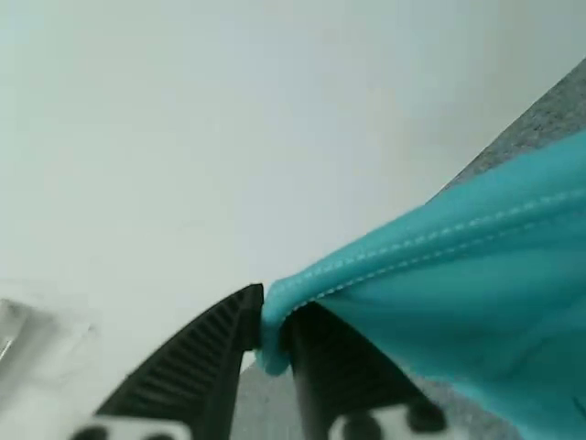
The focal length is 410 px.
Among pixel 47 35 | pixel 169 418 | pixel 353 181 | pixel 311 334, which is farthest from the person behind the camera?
pixel 353 181

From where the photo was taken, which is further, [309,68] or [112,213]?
[112,213]

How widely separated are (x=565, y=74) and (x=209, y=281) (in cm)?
41.5

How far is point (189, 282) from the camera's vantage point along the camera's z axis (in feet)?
1.587

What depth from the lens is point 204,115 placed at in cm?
37.8

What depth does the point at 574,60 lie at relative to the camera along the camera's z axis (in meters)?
0.364

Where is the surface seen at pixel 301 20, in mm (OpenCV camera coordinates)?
(8, -165, 341)

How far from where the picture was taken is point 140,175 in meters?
0.406

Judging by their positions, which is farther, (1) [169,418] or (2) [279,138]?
(2) [279,138]

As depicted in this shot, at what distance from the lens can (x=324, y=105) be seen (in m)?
0.378

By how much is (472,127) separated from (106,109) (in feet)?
1.116

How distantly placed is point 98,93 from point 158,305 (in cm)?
25.4

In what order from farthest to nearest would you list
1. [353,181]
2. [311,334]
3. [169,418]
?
[353,181], [311,334], [169,418]

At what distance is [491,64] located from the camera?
0.366 metres

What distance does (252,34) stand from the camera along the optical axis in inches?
13.58

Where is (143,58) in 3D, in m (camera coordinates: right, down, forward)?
(-0.125, -0.137, 0.350)

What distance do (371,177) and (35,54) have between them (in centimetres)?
31.9

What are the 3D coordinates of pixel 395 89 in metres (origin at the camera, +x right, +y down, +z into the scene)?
(0.093, -0.119, 0.374)

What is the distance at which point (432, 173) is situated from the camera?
1.386ft

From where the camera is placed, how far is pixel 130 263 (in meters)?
0.463

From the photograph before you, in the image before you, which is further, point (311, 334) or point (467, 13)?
point (467, 13)

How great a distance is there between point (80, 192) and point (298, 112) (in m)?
0.230

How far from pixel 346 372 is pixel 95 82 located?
355mm
